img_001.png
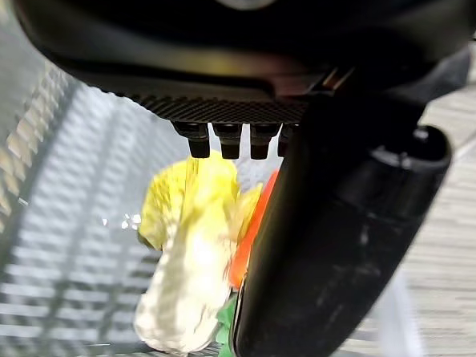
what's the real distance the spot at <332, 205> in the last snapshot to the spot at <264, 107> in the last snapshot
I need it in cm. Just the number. 3.6
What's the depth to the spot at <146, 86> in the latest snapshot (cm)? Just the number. 6.2
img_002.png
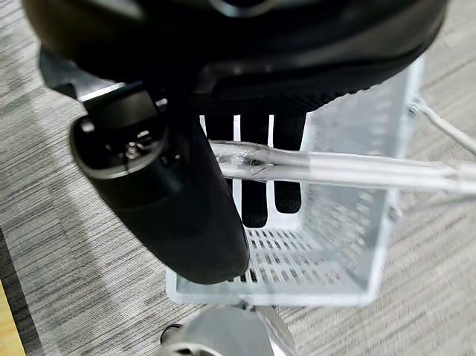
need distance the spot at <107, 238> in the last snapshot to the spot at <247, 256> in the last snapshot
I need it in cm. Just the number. 65.3
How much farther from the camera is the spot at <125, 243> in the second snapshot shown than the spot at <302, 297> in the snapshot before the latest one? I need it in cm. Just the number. 55.2
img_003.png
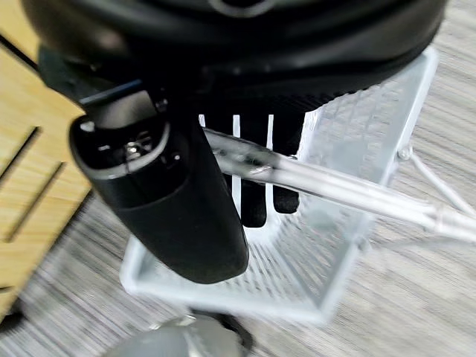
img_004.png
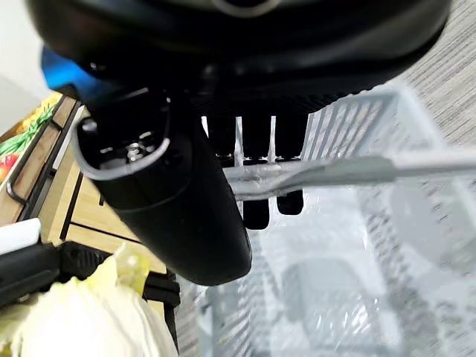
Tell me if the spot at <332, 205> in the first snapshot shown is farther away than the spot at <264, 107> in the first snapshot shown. no
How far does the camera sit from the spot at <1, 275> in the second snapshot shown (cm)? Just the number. 61.4
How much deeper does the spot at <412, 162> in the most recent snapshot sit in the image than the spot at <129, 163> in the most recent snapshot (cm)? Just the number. 6.7
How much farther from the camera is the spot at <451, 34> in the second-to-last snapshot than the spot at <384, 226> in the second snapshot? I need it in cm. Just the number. 43.0
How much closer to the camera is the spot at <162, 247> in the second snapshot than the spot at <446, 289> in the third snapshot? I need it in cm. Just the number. 46.6
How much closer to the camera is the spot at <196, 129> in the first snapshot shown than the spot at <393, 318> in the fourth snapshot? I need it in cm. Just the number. 17.0
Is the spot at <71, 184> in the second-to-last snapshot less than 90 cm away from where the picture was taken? yes
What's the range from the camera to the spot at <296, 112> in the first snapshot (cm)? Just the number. 7.4
